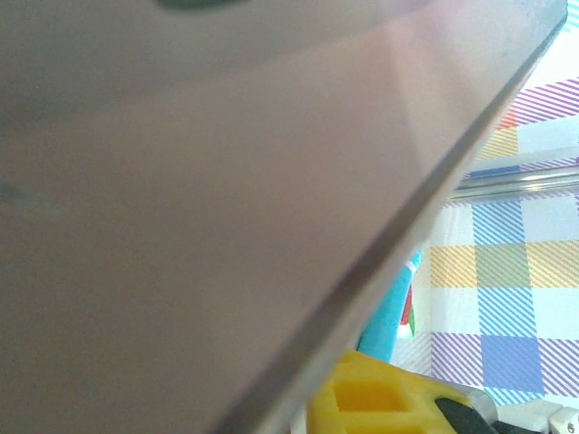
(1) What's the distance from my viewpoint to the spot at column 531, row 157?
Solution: around 72 cm
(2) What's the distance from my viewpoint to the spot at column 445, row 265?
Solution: around 80 cm
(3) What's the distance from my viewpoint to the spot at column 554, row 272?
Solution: around 70 cm
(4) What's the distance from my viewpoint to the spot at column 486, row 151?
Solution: around 72 cm
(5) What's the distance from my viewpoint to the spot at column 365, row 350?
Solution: around 37 cm
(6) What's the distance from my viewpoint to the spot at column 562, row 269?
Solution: around 70 cm
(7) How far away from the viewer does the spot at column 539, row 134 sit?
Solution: around 66 cm
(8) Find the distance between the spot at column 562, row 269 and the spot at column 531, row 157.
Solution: around 21 cm
